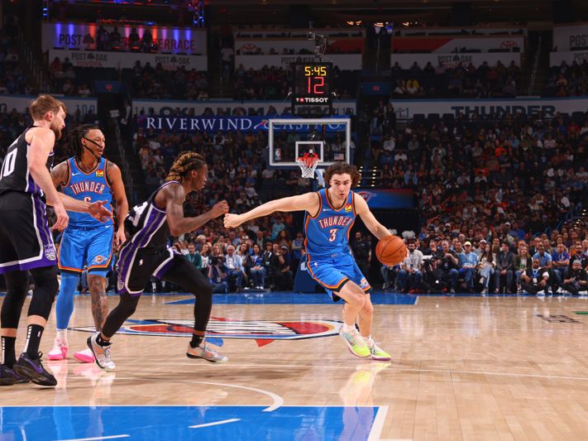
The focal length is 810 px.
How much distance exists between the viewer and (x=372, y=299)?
1673 centimetres

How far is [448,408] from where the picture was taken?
17.6 feet

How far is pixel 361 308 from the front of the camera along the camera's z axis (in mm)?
7616

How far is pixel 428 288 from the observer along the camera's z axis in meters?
19.2

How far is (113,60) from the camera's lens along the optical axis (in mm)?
31062

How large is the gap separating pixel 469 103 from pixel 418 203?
6.03 m

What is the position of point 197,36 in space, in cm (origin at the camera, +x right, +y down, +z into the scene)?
(-394, -748, 3298)

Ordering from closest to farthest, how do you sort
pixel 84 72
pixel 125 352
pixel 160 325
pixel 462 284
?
pixel 125 352 < pixel 160 325 < pixel 462 284 < pixel 84 72

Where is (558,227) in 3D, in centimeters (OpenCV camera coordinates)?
(755, 19, 2314)

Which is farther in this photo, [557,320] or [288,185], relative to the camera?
[288,185]

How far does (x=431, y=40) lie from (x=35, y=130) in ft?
91.9

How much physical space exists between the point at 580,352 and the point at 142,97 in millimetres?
23928

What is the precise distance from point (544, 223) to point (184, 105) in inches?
531

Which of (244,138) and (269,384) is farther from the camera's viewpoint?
(244,138)

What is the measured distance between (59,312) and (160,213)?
165cm

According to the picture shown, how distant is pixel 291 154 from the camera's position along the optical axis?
793 inches

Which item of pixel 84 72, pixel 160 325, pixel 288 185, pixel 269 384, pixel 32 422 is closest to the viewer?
pixel 32 422

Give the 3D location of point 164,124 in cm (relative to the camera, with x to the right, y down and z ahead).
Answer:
(-438, -326, 2748)

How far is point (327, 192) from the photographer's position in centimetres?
780

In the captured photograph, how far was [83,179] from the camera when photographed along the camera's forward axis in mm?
7706

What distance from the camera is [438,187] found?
25.0 m

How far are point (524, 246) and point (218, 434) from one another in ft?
50.4

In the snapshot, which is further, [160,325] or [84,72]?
[84,72]
